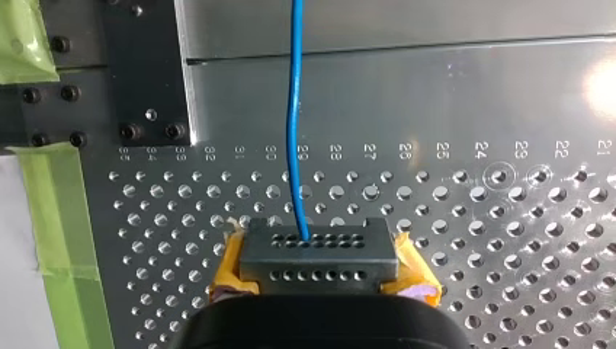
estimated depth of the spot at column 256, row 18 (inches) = 10
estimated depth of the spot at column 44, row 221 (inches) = 12
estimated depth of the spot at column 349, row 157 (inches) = 10
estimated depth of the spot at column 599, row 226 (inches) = 9
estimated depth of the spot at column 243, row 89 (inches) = 10
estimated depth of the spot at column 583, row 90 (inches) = 9
